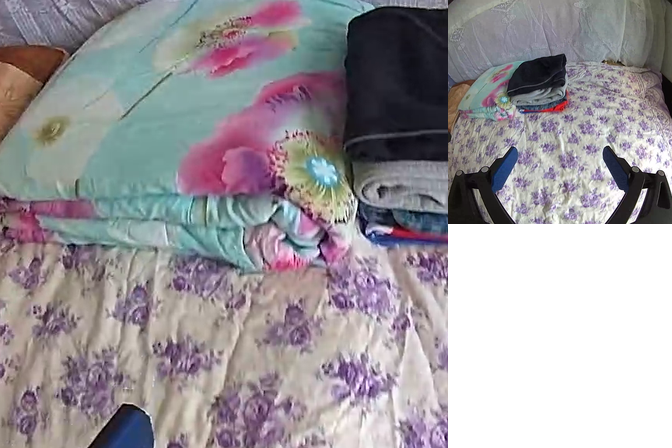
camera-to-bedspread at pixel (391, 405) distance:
14.3 inches
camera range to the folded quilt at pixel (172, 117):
19.6 inches
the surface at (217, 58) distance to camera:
21.8 inches
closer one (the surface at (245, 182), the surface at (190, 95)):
The surface at (245, 182)
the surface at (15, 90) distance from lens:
27.9 inches
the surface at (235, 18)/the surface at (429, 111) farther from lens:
The surface at (235, 18)
